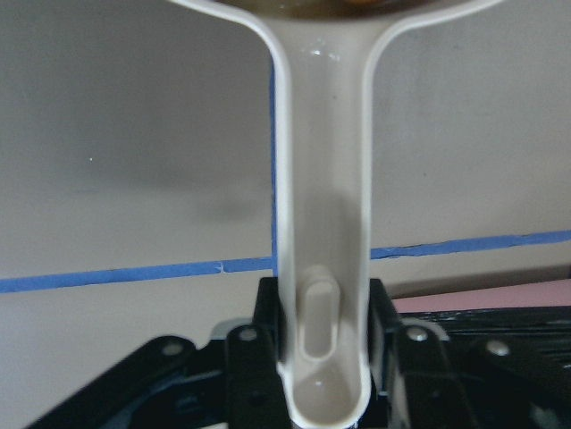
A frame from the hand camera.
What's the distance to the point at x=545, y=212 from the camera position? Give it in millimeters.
298
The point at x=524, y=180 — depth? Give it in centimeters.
28.5
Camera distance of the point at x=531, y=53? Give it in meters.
0.253
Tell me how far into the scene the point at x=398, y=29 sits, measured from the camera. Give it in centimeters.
13.4
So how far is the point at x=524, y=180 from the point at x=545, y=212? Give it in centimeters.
3.3
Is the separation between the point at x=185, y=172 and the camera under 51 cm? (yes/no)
Yes
